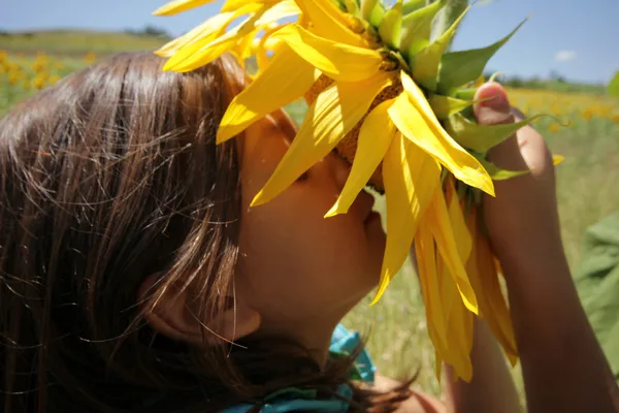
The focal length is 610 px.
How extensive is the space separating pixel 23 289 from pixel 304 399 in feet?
1.26

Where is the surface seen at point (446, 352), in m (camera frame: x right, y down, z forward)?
(0.13, 0.14, 0.60)

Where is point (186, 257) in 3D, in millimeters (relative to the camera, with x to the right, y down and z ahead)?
(-144, 60, 719)

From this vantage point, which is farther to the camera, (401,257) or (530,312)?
(530,312)

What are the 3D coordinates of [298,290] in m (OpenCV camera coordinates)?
(-0.01, 0.11, 0.77)

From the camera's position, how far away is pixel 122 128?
0.76 m

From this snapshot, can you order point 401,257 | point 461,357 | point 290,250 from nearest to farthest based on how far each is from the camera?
point 401,257 < point 461,357 < point 290,250

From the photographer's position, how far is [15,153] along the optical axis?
771 millimetres

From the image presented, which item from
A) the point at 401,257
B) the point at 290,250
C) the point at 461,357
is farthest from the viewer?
the point at 290,250

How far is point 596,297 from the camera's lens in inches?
40.5

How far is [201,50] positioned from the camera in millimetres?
618

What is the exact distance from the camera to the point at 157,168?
73 cm

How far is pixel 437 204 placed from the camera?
0.57m

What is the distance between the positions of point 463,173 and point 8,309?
582 millimetres

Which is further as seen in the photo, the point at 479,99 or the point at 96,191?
the point at 96,191

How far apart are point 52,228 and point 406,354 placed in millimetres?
931

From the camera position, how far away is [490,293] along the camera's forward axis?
2.38 feet

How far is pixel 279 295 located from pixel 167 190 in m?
0.19

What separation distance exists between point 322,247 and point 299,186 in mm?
81

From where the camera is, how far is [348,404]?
2.89 feet

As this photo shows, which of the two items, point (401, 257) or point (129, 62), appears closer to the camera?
point (401, 257)

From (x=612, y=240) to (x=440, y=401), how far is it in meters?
0.43

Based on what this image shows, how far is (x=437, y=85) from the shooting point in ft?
1.99
